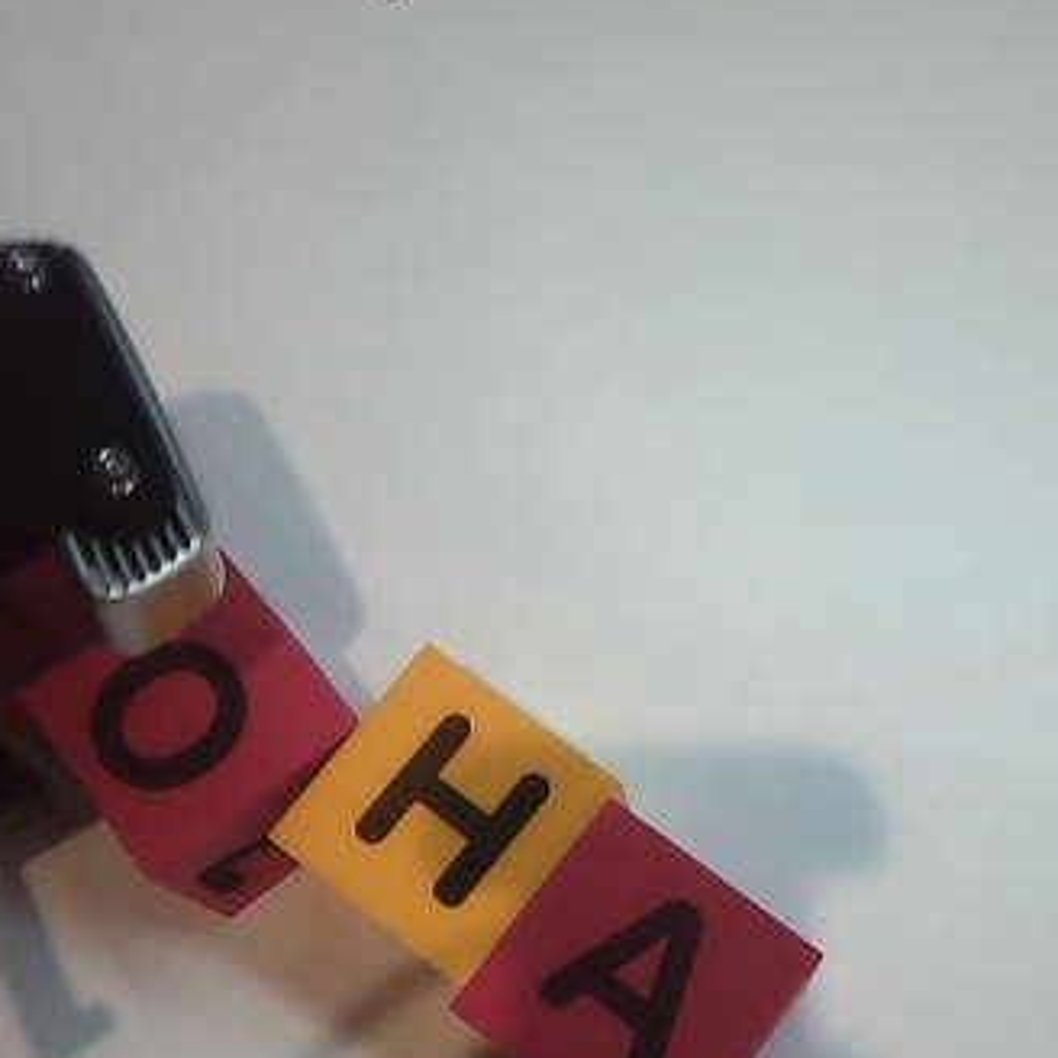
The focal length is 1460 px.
Operator: Would pushing the pink block located at [640, 982] away from the yellow block located at [453, 798] send it rightward in this image?
Robot: yes
Operator: To line the pink block located at [640, 982] up horizontally with the yellow block located at [453, 798] in the image, which way should it slide, right or left?
Robot: left
